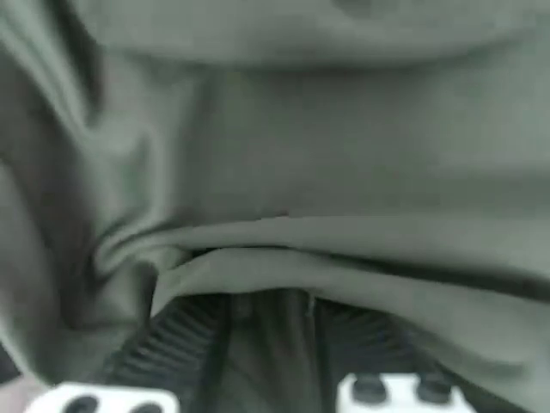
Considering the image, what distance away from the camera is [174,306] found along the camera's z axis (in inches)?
4.22

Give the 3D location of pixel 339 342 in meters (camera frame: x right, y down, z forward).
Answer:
(0.017, 0.032, 0.092)

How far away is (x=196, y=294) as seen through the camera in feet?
0.366

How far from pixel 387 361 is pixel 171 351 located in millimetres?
48

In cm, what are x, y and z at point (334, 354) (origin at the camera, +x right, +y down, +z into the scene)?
(1.5, 3.3, 8.7)

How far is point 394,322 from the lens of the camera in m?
0.102

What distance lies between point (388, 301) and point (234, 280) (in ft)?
0.139

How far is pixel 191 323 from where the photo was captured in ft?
0.329

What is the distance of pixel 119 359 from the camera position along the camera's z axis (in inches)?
3.40

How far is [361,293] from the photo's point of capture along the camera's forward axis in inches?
4.20

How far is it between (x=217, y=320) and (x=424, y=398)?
52 millimetres

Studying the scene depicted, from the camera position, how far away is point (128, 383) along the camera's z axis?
0.079 metres

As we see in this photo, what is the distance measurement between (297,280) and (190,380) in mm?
38

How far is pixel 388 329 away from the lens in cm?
9.8

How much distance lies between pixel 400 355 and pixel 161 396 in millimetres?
51

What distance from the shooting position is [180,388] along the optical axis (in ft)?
0.260

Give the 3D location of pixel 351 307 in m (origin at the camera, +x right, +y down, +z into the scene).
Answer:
(0.023, 0.029, 0.108)
